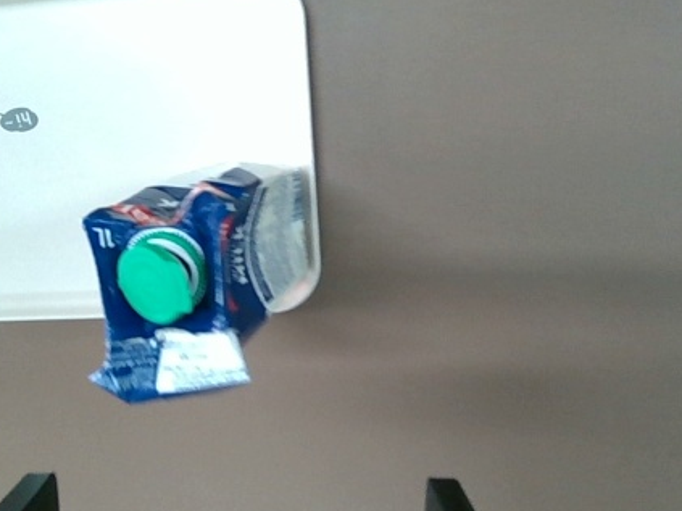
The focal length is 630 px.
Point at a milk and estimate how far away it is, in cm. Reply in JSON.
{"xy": [174, 299], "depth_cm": 22.9}
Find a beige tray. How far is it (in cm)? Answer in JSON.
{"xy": [92, 87], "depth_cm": 41.8}
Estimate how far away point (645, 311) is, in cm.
40.6
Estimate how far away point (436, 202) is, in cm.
40.7
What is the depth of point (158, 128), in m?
0.42
